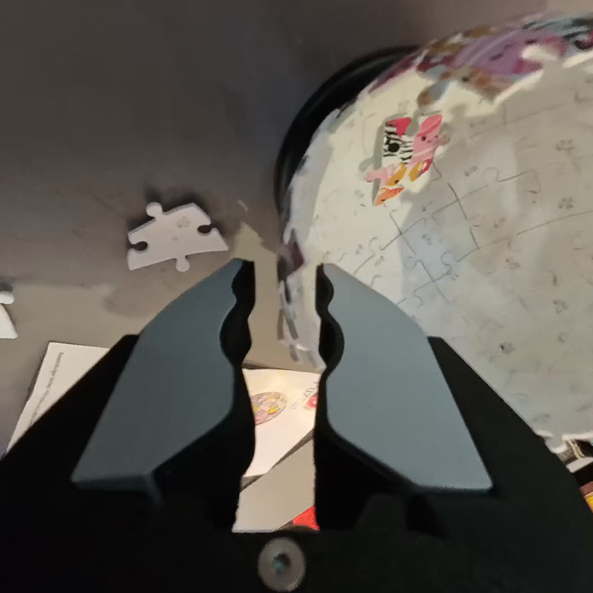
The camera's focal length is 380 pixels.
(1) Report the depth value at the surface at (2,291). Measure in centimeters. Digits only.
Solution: 14.5
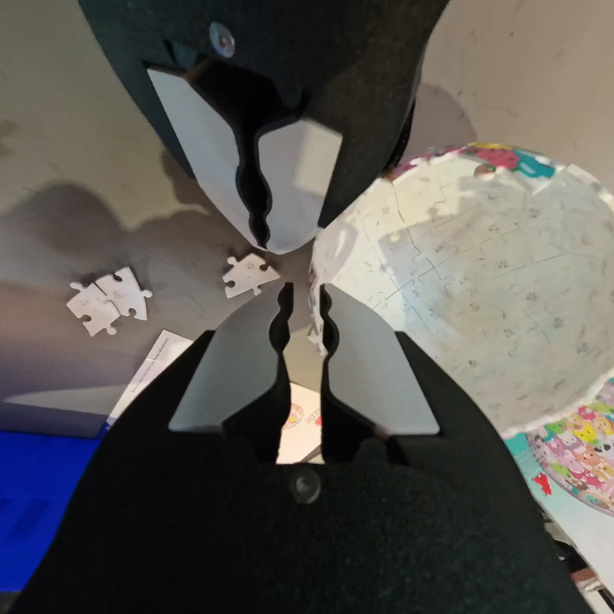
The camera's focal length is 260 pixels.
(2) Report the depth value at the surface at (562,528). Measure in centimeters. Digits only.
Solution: 22.1
